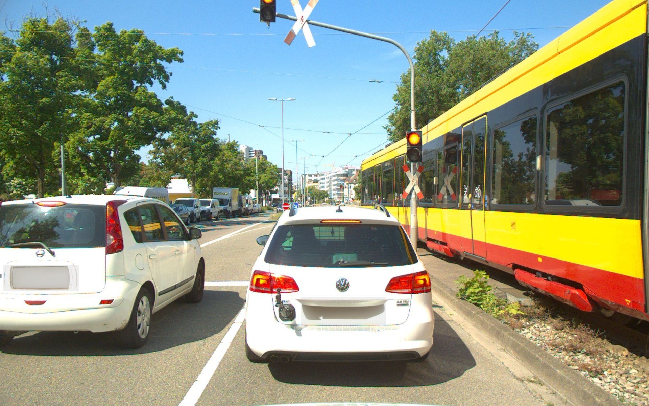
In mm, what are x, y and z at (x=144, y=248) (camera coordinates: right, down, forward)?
(-1972, 492, 5813)

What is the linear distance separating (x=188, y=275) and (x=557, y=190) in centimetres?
501

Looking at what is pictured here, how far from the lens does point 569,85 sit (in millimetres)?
6434

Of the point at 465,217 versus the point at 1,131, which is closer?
the point at 465,217

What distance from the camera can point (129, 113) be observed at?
111 ft

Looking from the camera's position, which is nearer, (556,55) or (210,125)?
(556,55)

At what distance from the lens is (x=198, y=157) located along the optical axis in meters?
54.5

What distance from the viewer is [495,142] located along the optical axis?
944 cm

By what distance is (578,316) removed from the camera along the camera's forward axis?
22.0 feet

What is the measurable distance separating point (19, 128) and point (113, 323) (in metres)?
20.8

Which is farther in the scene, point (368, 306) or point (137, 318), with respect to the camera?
point (137, 318)

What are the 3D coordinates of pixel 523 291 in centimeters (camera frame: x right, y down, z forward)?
(289, 131, 812)

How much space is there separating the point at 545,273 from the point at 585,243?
1037 millimetres

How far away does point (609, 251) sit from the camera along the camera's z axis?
5.71 metres

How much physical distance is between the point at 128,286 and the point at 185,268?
6.37 feet

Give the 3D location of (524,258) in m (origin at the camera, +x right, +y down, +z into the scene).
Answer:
(2.73, 0.79, 7.68)

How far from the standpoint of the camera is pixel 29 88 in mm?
23858

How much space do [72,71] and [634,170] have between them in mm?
26078

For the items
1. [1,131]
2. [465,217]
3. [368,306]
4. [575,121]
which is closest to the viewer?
[368,306]

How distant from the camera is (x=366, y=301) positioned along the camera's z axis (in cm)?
443

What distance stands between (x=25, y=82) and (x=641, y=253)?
2452 cm

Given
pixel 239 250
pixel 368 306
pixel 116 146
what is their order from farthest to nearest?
pixel 116 146 > pixel 239 250 > pixel 368 306

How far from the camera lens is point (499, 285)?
8.70 meters
